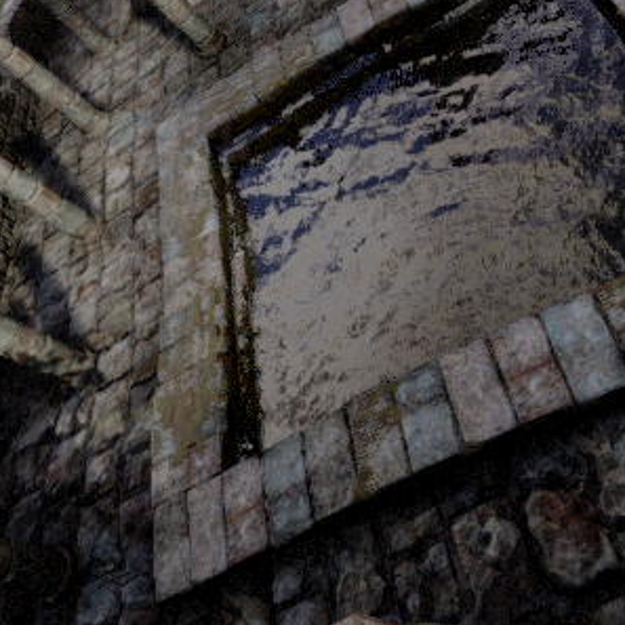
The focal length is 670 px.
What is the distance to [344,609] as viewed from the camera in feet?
26.1

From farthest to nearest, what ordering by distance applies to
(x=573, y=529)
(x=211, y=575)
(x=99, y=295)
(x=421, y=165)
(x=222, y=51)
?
(x=222, y=51), (x=99, y=295), (x=421, y=165), (x=211, y=575), (x=573, y=529)

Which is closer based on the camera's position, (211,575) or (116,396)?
(211,575)

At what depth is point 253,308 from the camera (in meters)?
11.5

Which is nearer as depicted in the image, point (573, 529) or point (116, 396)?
point (573, 529)

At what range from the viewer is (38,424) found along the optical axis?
13.1 meters

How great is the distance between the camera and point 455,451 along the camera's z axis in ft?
24.3

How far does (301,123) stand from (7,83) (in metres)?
10.4

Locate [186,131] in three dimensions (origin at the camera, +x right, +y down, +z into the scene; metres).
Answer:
(-2.48, -3.74, 14.16)

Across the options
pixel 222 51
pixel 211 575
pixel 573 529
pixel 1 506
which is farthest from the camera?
pixel 222 51

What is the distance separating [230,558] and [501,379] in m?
4.05

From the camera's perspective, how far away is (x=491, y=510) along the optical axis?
7.24 m

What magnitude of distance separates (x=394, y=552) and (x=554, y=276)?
3.84 meters

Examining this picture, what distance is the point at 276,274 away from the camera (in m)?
11.5

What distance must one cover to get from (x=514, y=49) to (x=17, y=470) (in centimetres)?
1103

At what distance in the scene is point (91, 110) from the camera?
54.4ft

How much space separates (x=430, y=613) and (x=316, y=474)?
2087 mm

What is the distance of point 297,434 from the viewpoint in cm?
899

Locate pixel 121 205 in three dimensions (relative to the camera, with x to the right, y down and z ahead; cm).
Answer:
(-388, -231, 1491)

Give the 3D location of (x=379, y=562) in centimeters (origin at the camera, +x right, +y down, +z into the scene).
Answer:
(82, 281, 787)

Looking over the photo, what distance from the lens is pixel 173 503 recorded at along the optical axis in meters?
9.82

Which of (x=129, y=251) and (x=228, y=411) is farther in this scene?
(x=129, y=251)

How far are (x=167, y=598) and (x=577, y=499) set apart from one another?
211 inches
